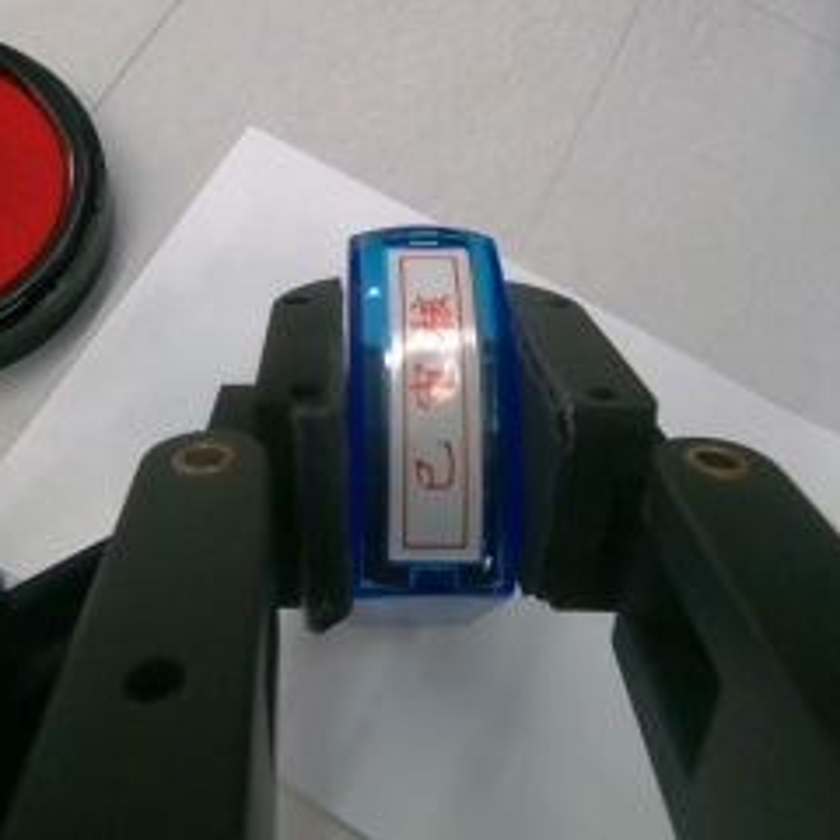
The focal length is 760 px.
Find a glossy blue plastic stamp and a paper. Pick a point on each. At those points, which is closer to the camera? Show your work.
Glossy blue plastic stamp: at (432, 362), depth ≈ 9.7 cm
Paper: at (463, 736), depth ≈ 12.8 cm
Depths: 9.7 < 12.8
Closer to the camera: glossy blue plastic stamp
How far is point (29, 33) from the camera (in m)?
0.158
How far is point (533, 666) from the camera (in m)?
0.133
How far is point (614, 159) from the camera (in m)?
0.169
